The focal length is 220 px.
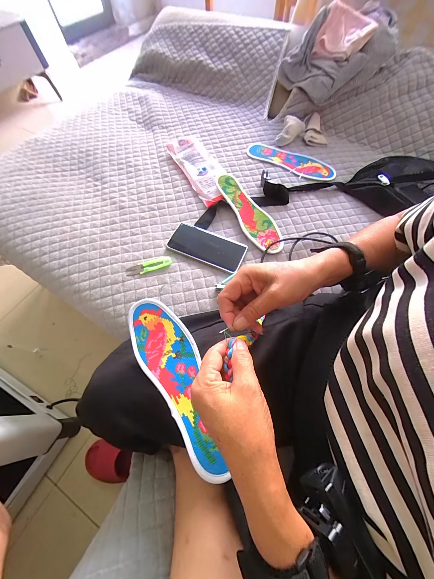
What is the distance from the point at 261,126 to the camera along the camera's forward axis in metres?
0.67

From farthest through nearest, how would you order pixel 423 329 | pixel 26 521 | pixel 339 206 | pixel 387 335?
pixel 26 521 → pixel 339 206 → pixel 387 335 → pixel 423 329

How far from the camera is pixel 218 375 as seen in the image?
8.26 inches

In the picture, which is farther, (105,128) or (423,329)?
(105,128)

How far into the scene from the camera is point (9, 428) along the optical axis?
47.9cm

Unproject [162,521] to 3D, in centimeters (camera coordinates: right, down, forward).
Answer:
(-7.5, 32.1, 29.9)

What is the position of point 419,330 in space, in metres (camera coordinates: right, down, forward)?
(0.147, 0.030, 0.157)

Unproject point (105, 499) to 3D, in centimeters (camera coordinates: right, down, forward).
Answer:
(-31.6, 59.5, 61.5)

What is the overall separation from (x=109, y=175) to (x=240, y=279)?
549 millimetres

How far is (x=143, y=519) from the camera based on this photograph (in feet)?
0.97

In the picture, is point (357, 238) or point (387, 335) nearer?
point (387, 335)

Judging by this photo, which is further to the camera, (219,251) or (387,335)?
(219,251)

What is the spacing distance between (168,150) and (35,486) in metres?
1.03

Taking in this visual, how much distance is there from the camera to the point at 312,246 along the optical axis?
18.94 inches

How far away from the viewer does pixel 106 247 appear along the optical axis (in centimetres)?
47.1

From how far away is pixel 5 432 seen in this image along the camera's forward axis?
462 mm

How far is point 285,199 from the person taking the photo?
1.698 ft

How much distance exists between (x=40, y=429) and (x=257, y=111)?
109.4 cm

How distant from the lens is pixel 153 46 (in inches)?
30.97

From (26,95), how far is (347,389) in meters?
2.61

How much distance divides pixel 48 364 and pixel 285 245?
0.93 meters

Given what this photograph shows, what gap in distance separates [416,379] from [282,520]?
134 mm

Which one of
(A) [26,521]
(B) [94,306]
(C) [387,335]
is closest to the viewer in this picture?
(C) [387,335]
